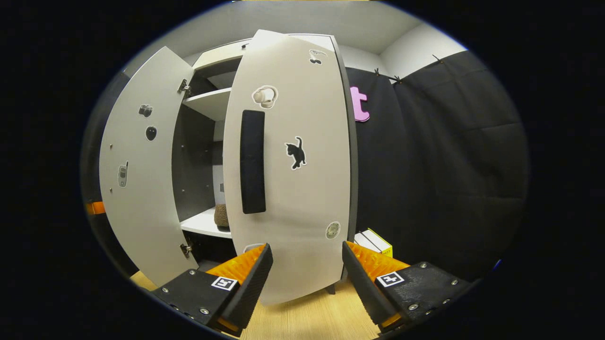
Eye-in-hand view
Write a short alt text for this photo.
A robot gripper faces a pale cabinet with an open door and animal stickers, beside a black curtain.
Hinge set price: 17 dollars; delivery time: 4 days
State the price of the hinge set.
17 dollars
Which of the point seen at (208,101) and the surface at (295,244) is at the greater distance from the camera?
point seen at (208,101)
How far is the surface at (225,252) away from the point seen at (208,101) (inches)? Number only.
25.3
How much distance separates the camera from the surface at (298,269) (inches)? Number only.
10.9
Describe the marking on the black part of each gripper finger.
A black and white square marker
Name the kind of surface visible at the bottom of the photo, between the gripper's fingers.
Light wood-look surface
